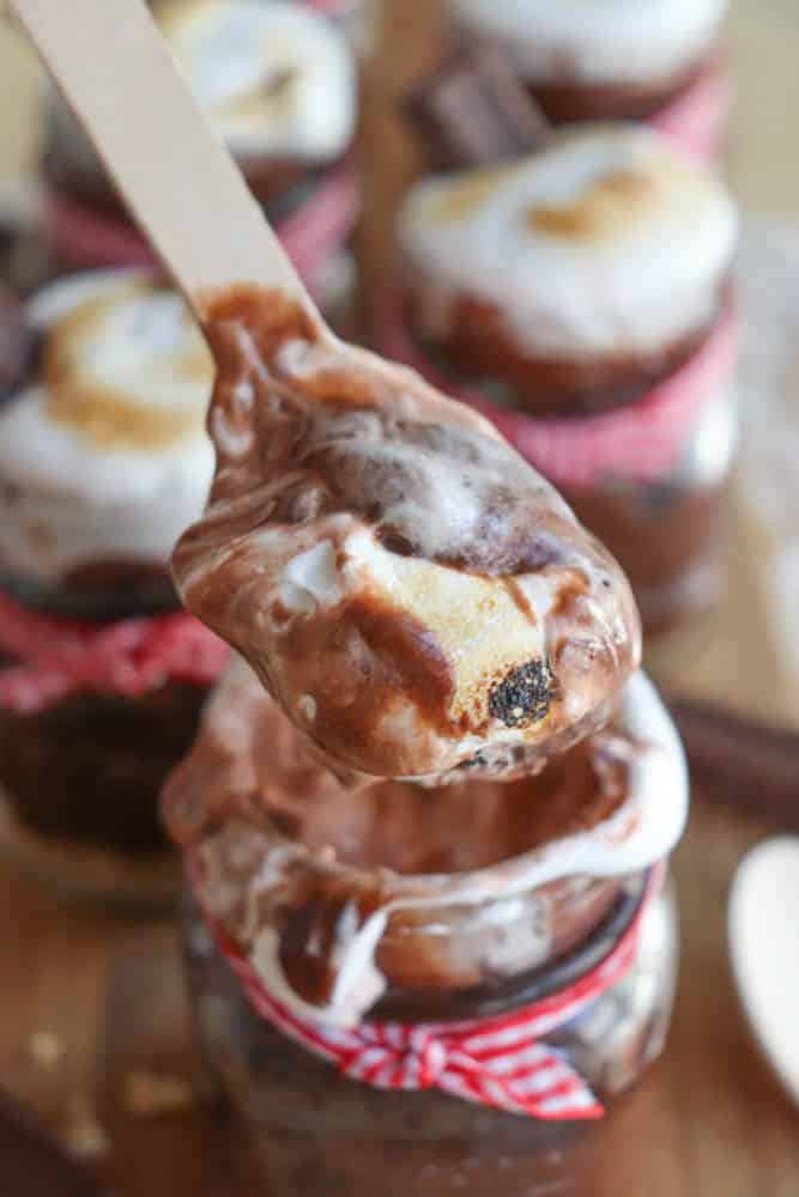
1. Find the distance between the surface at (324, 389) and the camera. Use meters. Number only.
0.365
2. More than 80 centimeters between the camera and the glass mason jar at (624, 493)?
Nope.
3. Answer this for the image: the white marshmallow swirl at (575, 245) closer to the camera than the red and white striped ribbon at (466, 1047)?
Nope.
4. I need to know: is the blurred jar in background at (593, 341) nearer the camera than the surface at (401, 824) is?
Nope.
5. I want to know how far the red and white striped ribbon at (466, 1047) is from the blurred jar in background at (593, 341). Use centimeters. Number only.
16.2
